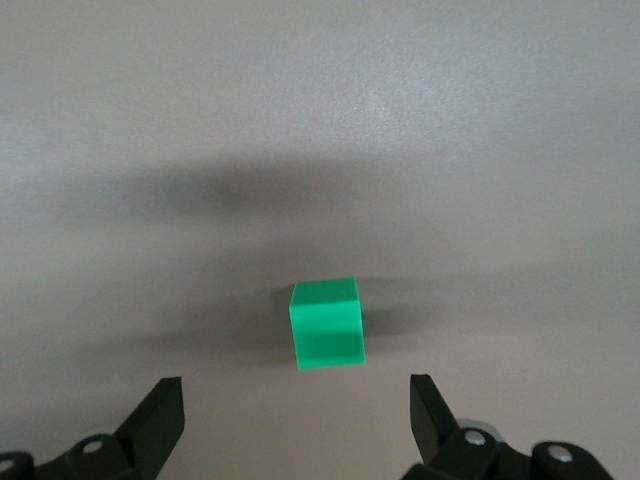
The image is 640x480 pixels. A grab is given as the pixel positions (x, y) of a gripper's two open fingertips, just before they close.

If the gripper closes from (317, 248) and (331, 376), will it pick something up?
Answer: Yes

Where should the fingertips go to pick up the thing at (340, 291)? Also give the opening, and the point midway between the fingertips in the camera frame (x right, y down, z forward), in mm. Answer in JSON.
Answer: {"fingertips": [[277, 319], [379, 310]], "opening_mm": 58, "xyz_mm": [3, 42, 220]}

